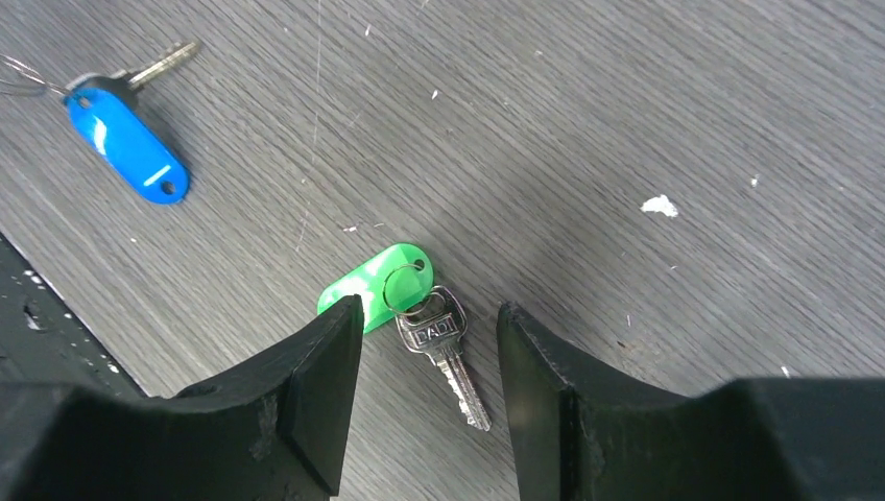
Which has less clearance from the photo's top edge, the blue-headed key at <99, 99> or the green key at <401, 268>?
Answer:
The blue-headed key
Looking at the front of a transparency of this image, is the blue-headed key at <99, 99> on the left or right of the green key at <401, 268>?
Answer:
Left
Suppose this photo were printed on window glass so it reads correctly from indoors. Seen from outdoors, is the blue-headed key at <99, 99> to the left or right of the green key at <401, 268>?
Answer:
Right
